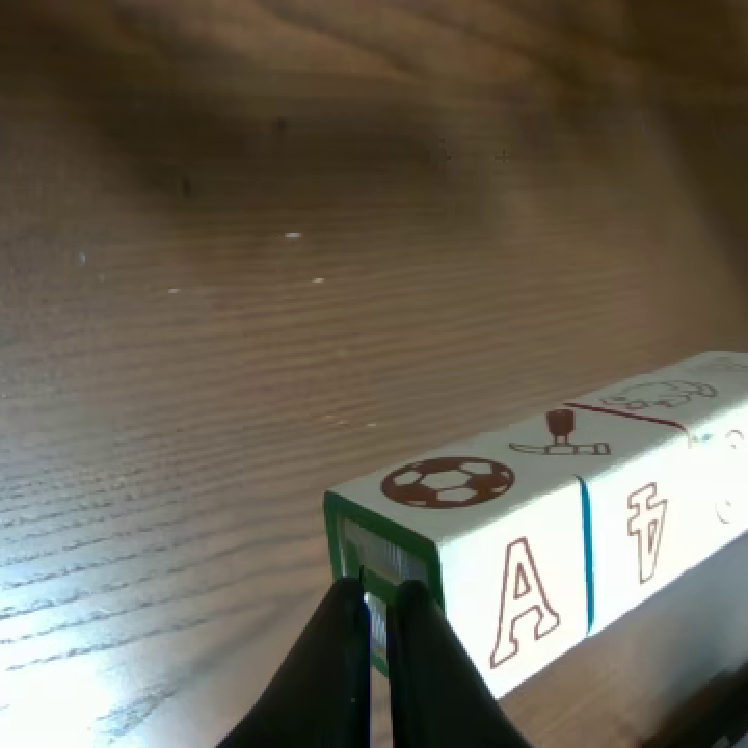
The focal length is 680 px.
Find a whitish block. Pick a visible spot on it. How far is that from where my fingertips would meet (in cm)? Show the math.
Where the fingertips would meet: at (373, 614), depth: about 9.5 cm
Whitish block: at (557, 512), depth: about 10.2 cm
Forward = object depth - fingertip depth = 10.2 - 9.5 = 0.7 cm
Right of the fingertips: about 2.8 cm
Down from the fingertips: about -1.3 cm
Distance = sqrt(forward^2 + right^2 + down^2) = sqrt(0.7^2 + 2.8^2 + (-1.3)^2) = 3.2 cm
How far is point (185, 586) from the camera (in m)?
0.219
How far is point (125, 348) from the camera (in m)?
0.197
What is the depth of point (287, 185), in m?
0.220
